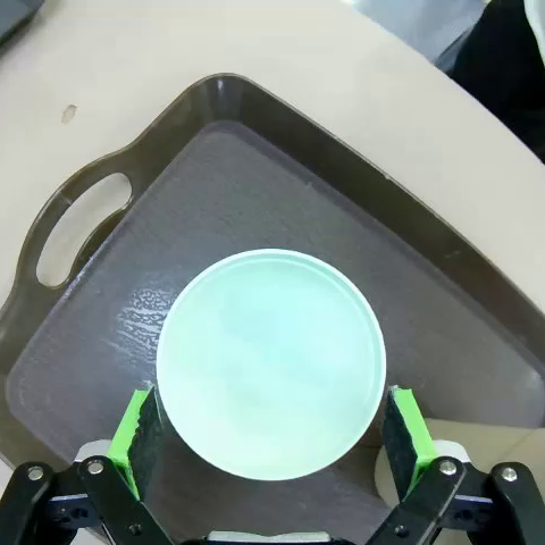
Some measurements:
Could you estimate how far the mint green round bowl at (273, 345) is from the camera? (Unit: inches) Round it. About 9 in.
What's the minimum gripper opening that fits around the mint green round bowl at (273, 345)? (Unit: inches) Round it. About 4 in.
